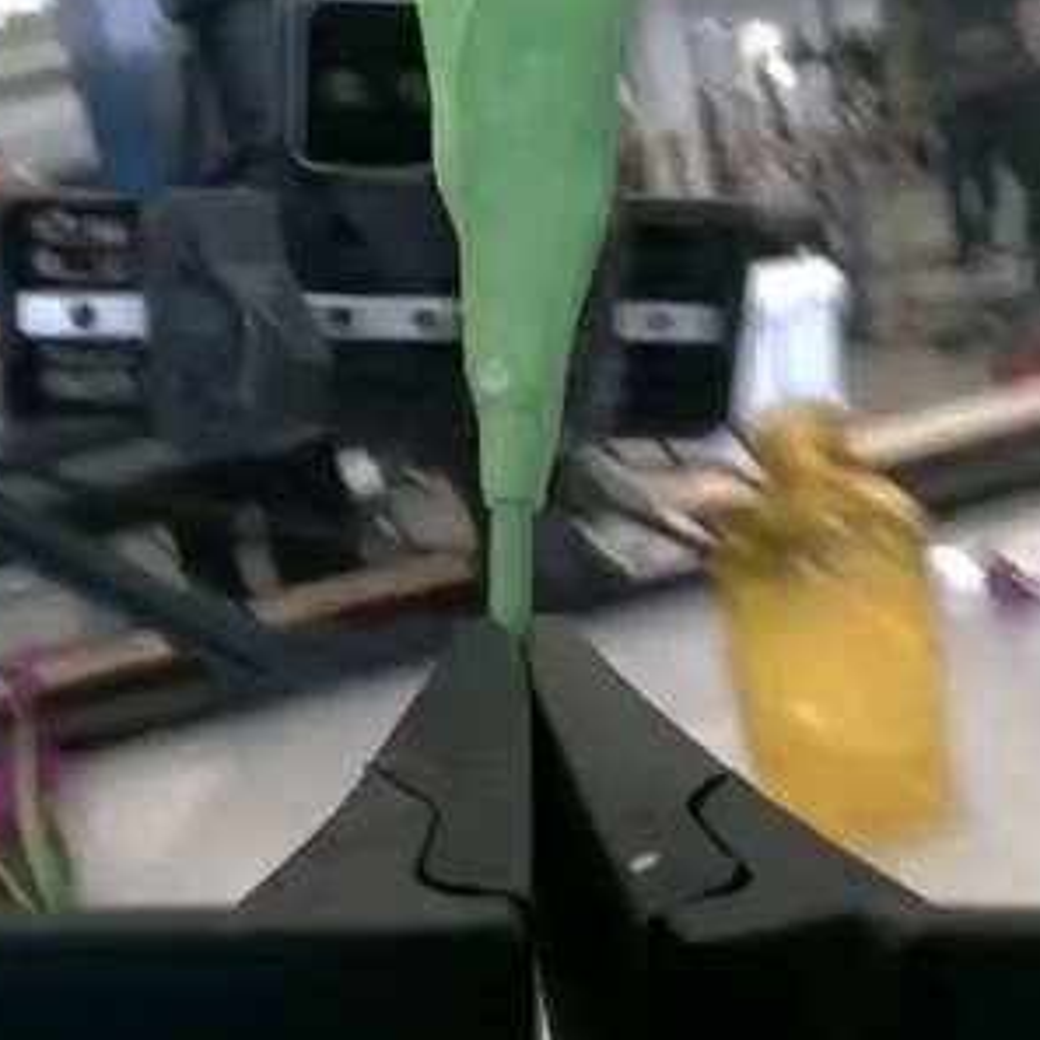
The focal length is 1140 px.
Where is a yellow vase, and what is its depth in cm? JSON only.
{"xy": [821, 572], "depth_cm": 33.1}
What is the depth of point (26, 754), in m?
0.413
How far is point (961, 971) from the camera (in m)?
0.035
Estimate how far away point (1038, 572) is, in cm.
48.9
